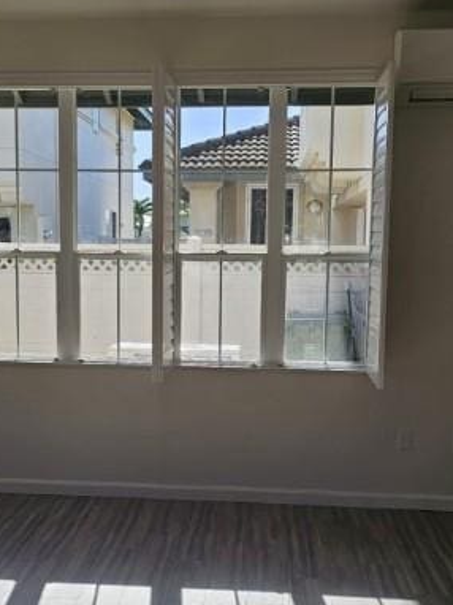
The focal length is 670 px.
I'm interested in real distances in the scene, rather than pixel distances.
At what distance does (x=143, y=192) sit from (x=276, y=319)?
1.11 metres

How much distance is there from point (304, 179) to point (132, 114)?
3.62 feet

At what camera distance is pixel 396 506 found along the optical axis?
397 centimetres

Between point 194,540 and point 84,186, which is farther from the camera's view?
point 84,186

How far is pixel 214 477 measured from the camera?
13.2 feet

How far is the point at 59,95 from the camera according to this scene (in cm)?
408

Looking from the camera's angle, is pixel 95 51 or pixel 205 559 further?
pixel 95 51

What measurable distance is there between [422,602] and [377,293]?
1.51 m

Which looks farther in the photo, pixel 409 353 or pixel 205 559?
pixel 409 353

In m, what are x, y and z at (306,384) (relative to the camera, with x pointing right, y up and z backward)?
(0.47, -0.49, -3.99)

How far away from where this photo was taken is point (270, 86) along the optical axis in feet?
13.1

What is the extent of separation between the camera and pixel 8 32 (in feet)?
13.0

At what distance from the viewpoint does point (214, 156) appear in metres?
4.07

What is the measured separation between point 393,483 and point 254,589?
136cm

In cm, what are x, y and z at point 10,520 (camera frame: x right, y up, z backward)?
(-121, -122, -364)

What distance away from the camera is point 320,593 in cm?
295

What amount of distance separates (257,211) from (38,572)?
2331mm

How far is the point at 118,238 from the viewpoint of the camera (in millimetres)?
4127

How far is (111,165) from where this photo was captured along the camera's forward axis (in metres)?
4.10

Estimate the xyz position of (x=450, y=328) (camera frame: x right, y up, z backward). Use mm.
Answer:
(1276, -156, -3930)

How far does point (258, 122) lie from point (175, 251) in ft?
2.95
